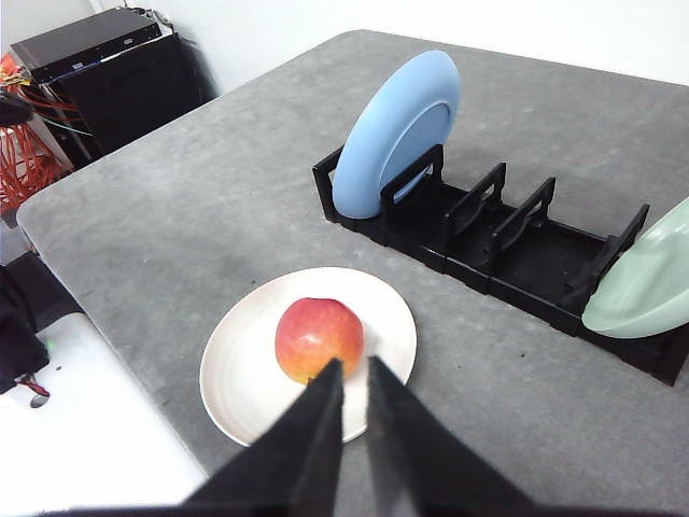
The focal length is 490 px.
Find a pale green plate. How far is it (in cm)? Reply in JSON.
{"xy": [657, 261], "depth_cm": 43.9}
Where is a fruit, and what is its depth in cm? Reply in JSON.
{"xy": [319, 329], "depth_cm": 39.9}
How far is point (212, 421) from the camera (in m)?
0.44
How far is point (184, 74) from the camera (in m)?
1.70
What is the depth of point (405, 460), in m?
0.08
